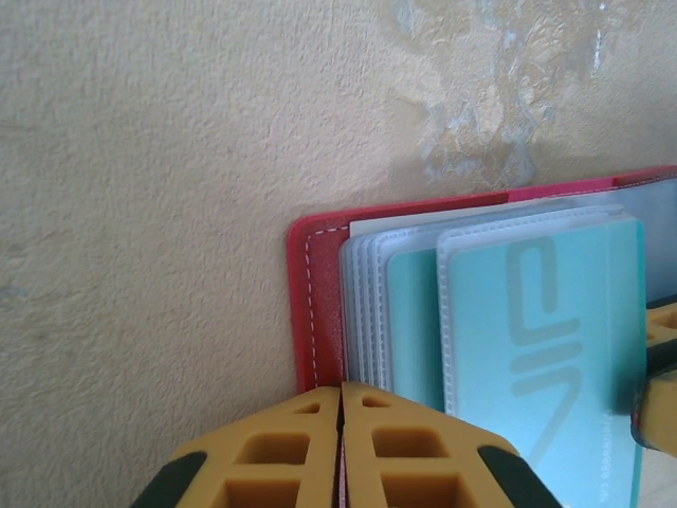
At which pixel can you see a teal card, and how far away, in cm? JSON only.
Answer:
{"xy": [550, 339], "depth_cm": 9.7}

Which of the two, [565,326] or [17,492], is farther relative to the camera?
[565,326]

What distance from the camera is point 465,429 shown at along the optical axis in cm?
6.8

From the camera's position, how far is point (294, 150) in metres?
0.08

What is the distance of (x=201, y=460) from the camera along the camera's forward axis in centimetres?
6.1

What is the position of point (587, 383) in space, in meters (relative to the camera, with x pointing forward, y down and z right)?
(0.102, 0.033, 0.063)

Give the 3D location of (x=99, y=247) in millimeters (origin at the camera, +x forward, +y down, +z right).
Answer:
(67, -1, -38)

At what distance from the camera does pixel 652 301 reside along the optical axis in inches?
5.86

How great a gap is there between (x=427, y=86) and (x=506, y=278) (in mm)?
47

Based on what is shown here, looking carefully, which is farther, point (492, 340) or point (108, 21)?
point (492, 340)

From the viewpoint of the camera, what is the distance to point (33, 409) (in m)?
0.07

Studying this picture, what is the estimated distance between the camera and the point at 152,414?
7.7 cm

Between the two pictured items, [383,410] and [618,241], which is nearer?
[383,410]

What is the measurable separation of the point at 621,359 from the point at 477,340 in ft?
0.14

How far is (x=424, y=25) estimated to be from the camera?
8.8 centimetres

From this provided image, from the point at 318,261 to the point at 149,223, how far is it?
0.03 meters

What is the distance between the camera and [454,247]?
3.41 inches

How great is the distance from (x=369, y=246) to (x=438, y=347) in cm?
2.8
